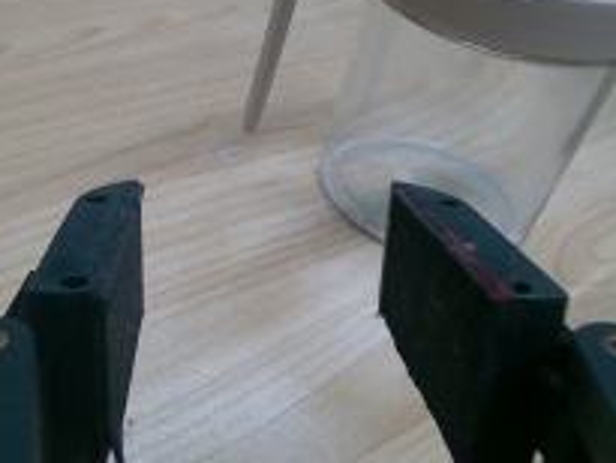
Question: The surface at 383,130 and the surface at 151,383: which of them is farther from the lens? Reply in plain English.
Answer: Probably the surface at 383,130.

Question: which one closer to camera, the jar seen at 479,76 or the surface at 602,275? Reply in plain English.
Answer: Looks like the jar seen at 479,76.

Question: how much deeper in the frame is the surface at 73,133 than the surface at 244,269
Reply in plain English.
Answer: Estimated 3.2 centimeters.

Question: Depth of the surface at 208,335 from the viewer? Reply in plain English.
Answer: Around 18.1 centimeters.

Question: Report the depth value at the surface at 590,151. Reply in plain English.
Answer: Somewhere near 31.2 centimeters.

